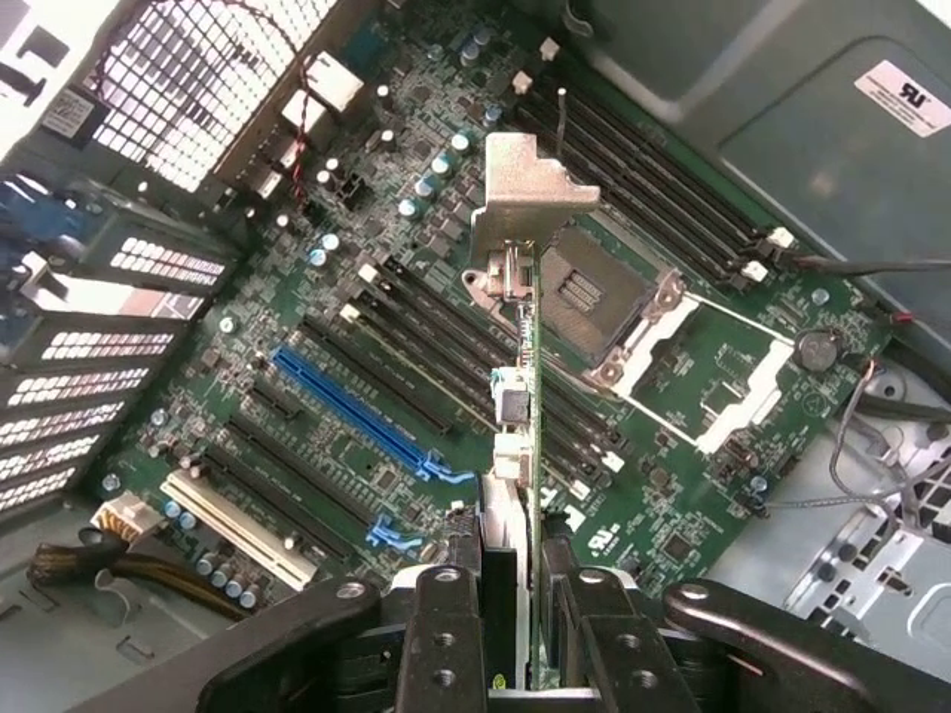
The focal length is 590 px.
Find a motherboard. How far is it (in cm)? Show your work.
Pixel: (308, 441)
Edges: (262, 226), (728, 543)
Size in the image = √((728 − 262)² + (543 − 226)²) = 564 px
Actual size ≈ 28.9 cm
Distance = focal length × actual size ÷ size in the image = 590 × 28.9 ÷ 564 = 30.2 cm
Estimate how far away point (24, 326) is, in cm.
18.5
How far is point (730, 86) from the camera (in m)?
0.239
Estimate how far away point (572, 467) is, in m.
0.294
